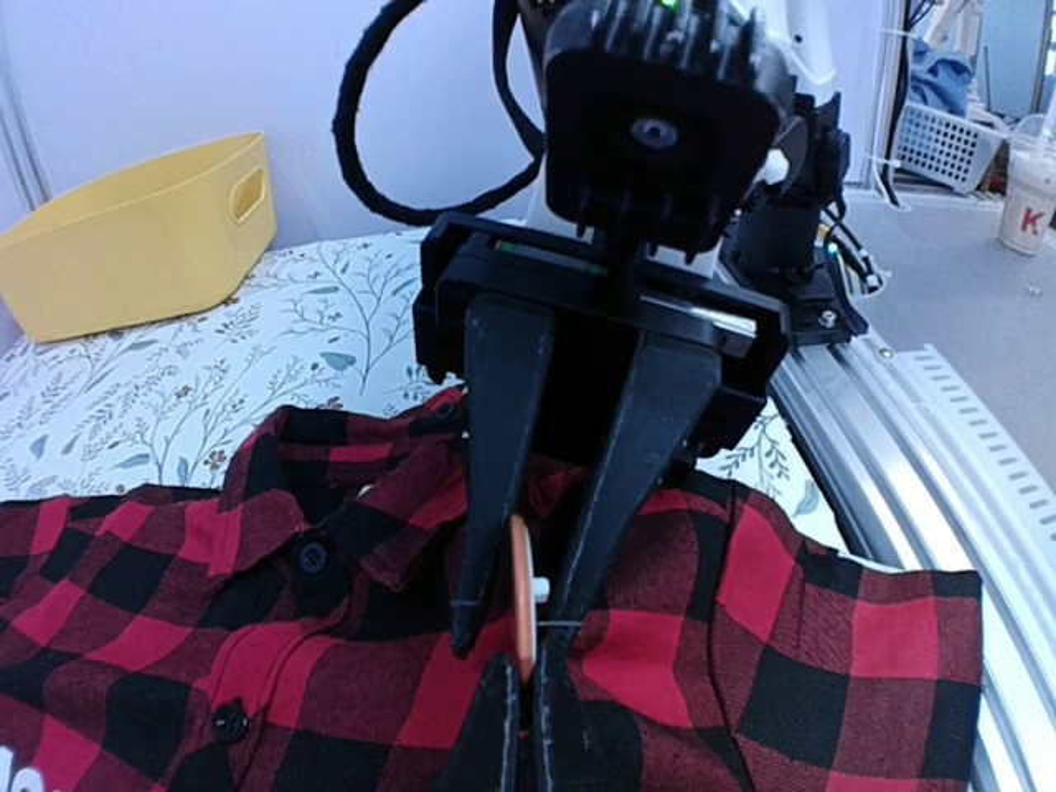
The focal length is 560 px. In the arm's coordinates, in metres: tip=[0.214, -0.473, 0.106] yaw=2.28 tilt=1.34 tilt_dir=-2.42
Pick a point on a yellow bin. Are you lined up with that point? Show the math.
Yellow bin: at (152, 243)
Spot straight below the gripper: (547, 782)
Gap right in the image ≈ -0.299 m
Gap up in the image ≈ 0.324 m
Image right, in the arm's axes = (cos(yaw), sin(yaw)) = (cos(2.28), sin(2.28)) = (-0.651, 0.759)
Image up, in the arm's axes = (-sin(yaw), cos(yaw)) = (-0.759, -0.651)
Move = gap right × image right + gap up × image up = -0.299 × (-0.651, 0.759) + 0.324 × (-0.759, -0.651) = (-0.051, -0.438) m
New position = tip + move = (0.214, -0.473) + (-0.051, -0.438) = (0.163, -0.911) m
Length of the move = √((-0.051)² + (-0.438)²) = 0.441 m
Lined up (within 0.02 m)? 0.441 ≥ 0.02, so no
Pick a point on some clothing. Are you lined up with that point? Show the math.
Clothing: at (243, 636)
Spot straight below the gripper: (547, 782)
Gap right in the image ≈ -0.098 m
Gap up in the image ≈ 0.033 m
Image right, in the arm's axes = (cos(yaw), sin(yaw)) = (cos(2.28), sin(2.28)) = (-0.651, 0.759)
Image up, in the arm's axes = (-sin(yaw), cos(yaw)) = (-0.759, -0.651)
Move = gap right × image right + gap up × image up = -0.098 × (-0.651, 0.759) + 0.033 × (-0.759, -0.651) = (0.039, -0.096) m
New position = tip + move = (0.214, -0.473) + (0.039, -0.096) = (0.253, -0.569) m
Length of the move = √(0.039² + (-0.096)²) = 0.104 m
Lined up (within 0.02 m)? 0.104 ≥ 0.02, so no
